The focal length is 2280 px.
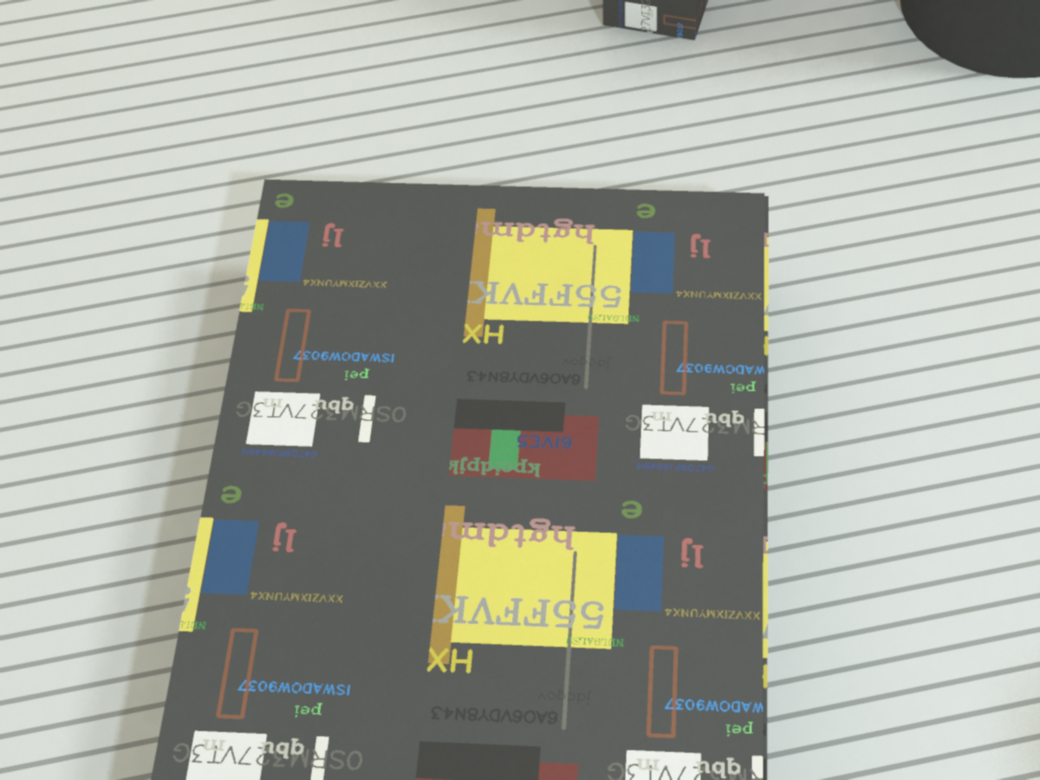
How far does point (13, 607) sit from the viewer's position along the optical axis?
51.2cm

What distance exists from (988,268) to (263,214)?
179mm

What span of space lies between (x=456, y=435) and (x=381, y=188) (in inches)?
3.03

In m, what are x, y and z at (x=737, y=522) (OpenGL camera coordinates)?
(0.046, -0.028, -0.483)

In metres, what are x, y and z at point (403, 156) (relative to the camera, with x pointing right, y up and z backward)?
(-0.030, 0.061, -0.596)

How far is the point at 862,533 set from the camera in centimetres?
51.7

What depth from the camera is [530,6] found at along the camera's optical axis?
0.63 m

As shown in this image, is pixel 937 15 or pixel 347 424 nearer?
pixel 347 424

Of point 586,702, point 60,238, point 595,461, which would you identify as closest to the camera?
point 586,702

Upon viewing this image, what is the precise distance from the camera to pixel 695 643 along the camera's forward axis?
1.524 feet

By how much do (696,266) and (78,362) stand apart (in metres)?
0.15

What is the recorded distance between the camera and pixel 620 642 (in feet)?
1.53

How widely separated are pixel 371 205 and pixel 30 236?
0.10 meters

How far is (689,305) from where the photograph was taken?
0.52 m

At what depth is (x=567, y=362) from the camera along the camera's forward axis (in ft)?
1.68

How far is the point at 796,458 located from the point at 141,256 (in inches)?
6.83

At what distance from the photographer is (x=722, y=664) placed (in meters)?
0.46

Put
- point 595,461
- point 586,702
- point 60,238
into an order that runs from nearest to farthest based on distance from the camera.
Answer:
point 586,702, point 595,461, point 60,238

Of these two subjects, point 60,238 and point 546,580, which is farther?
point 60,238

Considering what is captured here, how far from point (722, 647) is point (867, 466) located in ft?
0.27

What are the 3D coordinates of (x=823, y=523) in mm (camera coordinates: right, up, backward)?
(69, -30, -519)

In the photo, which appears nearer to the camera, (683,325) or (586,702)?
(586,702)

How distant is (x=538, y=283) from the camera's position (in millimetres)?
526
